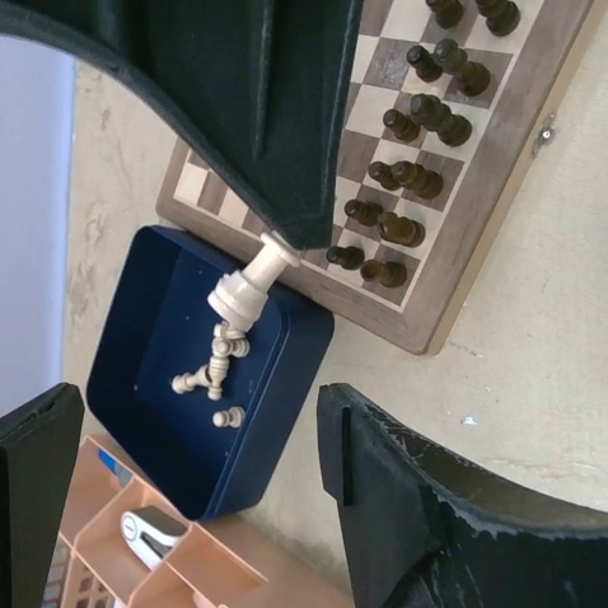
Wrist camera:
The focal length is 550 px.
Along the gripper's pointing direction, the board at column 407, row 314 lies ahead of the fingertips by 14.0 cm.
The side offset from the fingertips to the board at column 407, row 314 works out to 11.4 cm to the right.
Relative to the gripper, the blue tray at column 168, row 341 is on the left.
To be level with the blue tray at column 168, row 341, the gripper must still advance 24.5 cm.
